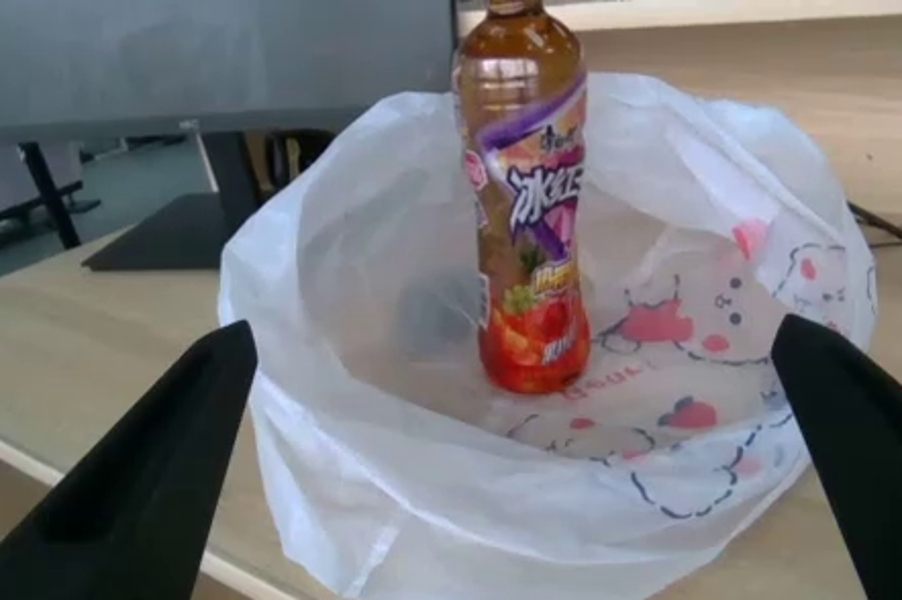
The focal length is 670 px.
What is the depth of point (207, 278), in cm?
57.5
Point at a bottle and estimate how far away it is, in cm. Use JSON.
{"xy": [521, 72], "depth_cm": 28.6}
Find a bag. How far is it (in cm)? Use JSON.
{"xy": [494, 511], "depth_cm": 27.2}
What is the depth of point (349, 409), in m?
0.28
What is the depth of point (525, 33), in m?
0.29
